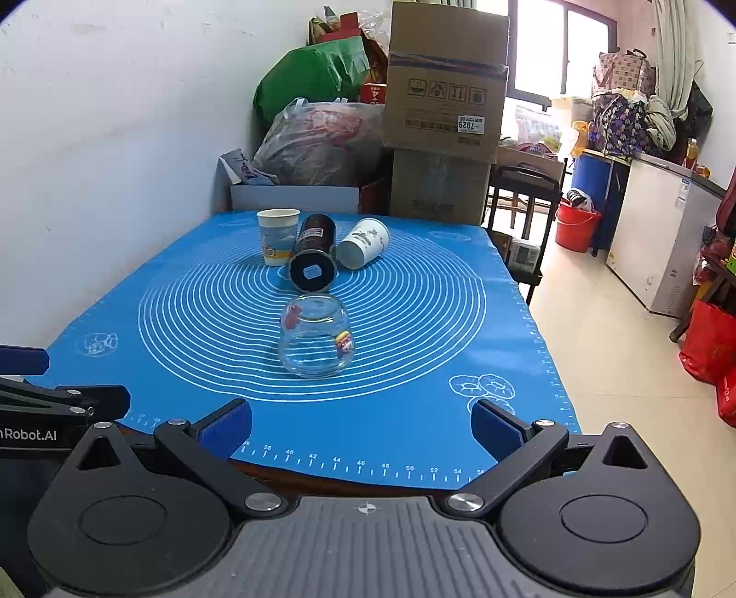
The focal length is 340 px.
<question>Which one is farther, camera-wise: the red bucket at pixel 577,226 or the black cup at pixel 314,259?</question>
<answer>the red bucket</answer>
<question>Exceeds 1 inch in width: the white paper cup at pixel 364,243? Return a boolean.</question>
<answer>true</answer>
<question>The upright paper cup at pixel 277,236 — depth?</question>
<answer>0.508 meters</answer>
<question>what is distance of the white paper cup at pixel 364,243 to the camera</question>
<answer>0.519 meters</answer>
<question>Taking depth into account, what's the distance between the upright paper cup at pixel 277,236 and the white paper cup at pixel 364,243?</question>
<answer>0.135 meters</answer>
